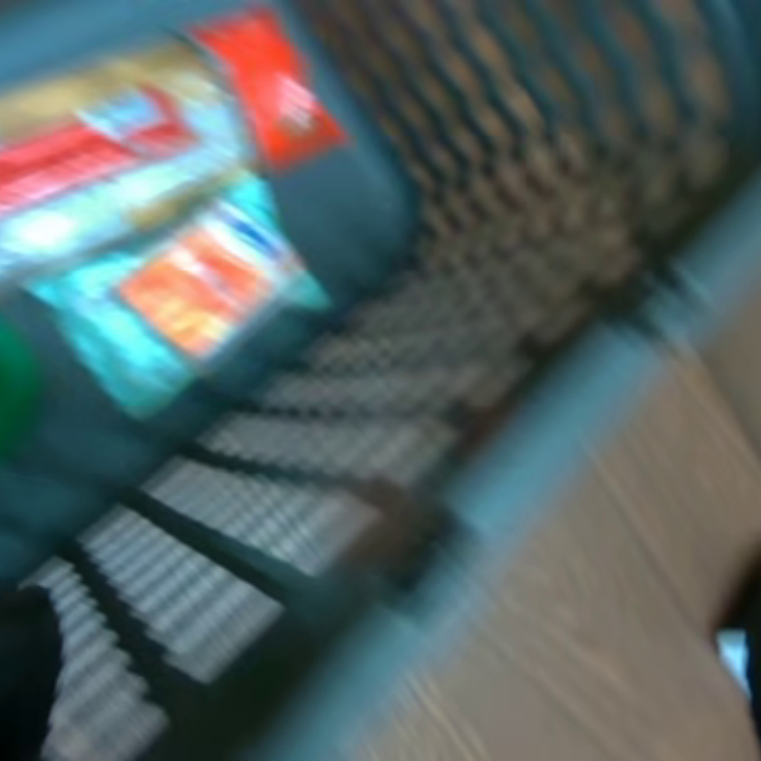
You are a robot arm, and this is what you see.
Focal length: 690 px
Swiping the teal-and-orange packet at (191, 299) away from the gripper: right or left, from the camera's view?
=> left
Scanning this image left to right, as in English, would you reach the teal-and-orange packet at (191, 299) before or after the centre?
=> before
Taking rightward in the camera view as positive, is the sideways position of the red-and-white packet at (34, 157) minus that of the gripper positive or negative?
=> negative
